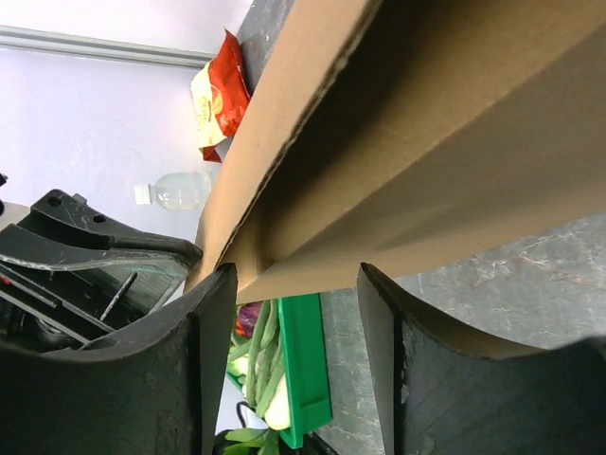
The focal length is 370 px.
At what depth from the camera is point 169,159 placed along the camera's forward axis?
0.832 metres

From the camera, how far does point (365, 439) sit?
414mm

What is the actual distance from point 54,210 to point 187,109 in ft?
2.253

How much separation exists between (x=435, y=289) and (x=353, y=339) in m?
0.149

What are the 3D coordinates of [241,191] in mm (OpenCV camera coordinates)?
(-21, -13, 132)

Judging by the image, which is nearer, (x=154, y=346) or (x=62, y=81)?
(x=154, y=346)

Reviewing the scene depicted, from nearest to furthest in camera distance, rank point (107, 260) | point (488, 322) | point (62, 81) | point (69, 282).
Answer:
point (107, 260), point (69, 282), point (488, 322), point (62, 81)

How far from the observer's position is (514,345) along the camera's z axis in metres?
0.073

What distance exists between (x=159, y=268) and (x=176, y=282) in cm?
1.2

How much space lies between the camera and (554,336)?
0.728 ft

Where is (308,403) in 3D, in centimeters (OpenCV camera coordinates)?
(0.9, 21.8, 45.9)

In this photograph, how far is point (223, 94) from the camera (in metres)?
0.674

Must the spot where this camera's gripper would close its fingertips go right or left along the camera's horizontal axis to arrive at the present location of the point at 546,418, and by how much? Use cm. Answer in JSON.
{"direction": "right", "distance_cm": 3.1}

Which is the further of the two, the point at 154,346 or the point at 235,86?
the point at 235,86

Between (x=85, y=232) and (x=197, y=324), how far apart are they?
0.572 ft

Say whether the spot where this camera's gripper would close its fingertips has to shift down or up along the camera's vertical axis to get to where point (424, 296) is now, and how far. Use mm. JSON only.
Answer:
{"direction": "down", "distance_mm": 40}

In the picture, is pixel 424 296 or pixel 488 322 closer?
pixel 488 322

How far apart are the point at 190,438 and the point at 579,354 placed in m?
0.085

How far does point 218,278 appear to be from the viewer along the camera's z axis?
129 mm

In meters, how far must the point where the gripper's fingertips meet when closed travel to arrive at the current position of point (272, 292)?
0.067

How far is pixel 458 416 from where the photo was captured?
0.198 ft

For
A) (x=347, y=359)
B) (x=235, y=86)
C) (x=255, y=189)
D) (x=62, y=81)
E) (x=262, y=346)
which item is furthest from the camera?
(x=62, y=81)

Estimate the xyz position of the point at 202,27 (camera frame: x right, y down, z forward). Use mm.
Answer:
(-204, -410, 753)

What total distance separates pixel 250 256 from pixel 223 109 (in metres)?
0.575

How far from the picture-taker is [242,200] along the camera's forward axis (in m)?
0.130

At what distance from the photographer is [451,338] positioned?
77mm

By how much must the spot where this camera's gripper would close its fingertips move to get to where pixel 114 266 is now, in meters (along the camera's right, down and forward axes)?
(-0.104, 0.004, 0.059)
